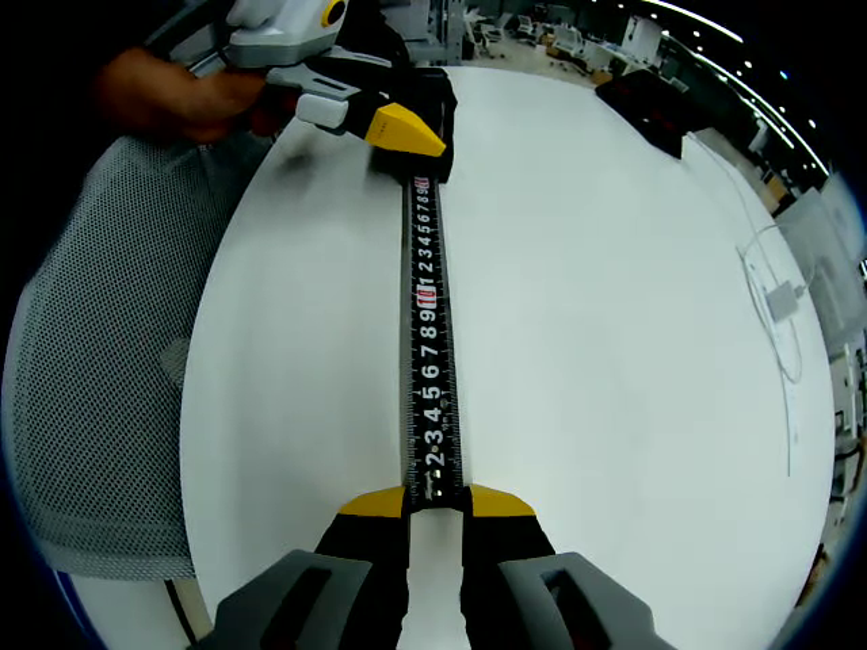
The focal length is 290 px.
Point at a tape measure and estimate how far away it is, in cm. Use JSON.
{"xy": [435, 467], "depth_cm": 10.8}
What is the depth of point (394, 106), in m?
0.132
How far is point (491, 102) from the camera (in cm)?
24.2
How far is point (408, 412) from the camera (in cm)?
11.7
